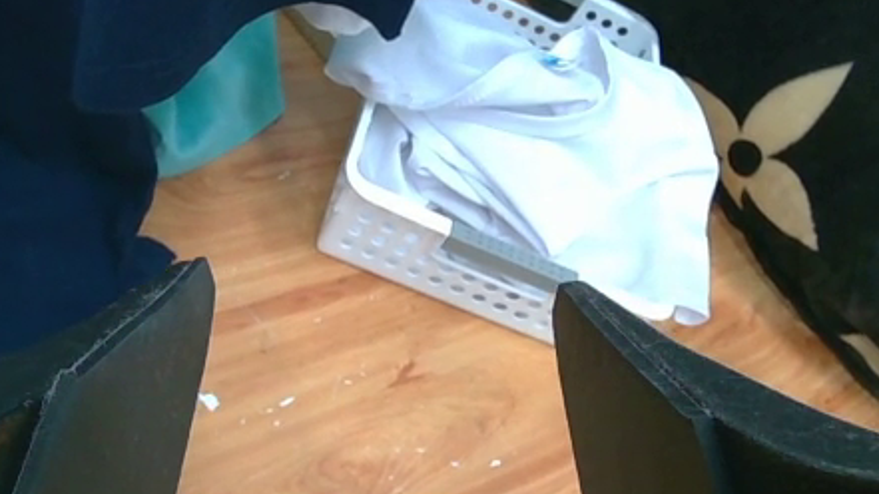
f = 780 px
Query: If you covered the half of the photo that does show the part of the teal cloth at x=234, y=98, which half would stay visible, left or right? Return JSON.
Result: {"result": "right"}
Query: The teal cloth at x=234, y=98 would end up on which side, left or right, if the picture were turned through 180°? Return JSON.
Result: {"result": "right"}
